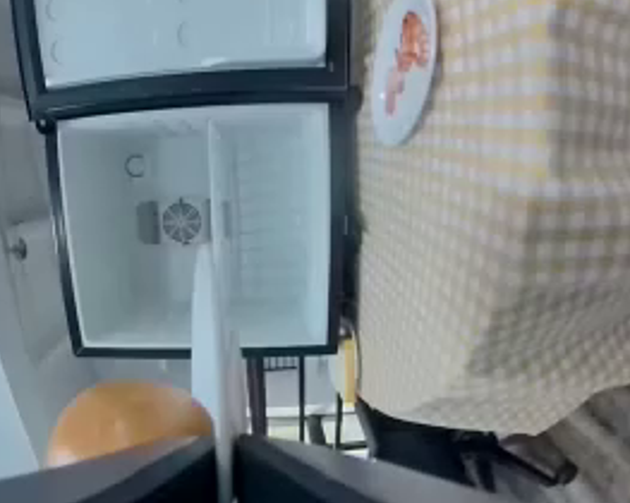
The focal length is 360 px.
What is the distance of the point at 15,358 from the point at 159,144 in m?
1.456

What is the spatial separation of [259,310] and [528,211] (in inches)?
21.69

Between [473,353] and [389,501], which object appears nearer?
[389,501]

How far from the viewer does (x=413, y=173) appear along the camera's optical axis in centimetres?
38.1

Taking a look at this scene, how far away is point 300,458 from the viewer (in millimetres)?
90

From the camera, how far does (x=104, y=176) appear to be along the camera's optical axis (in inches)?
22.91

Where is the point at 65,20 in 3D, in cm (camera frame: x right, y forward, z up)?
(-31.2, 35.3, 31.2)

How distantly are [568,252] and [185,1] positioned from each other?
47.4 cm

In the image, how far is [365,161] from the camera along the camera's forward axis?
0.524 meters

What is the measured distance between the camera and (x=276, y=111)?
0.515 m

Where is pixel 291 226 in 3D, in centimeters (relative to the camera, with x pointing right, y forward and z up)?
(-4.9, 75.6, 5.3)

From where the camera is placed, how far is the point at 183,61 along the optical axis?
40.8 cm

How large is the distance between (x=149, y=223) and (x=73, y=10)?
1.435ft

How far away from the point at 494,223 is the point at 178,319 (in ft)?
1.851

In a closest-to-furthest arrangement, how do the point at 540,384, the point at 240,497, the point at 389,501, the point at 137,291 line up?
the point at 389,501, the point at 240,497, the point at 540,384, the point at 137,291

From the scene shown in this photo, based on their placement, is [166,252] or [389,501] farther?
[166,252]

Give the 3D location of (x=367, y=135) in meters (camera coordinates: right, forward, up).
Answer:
(0.076, 0.500, 0.161)

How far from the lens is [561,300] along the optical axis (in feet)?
0.837

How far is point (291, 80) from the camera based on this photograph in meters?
0.446

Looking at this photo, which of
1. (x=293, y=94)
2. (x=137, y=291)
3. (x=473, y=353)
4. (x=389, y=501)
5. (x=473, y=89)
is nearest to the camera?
(x=389, y=501)

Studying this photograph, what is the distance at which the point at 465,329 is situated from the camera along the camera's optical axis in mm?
307

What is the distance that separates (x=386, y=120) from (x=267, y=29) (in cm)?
19.0

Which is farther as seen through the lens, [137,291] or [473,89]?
[137,291]
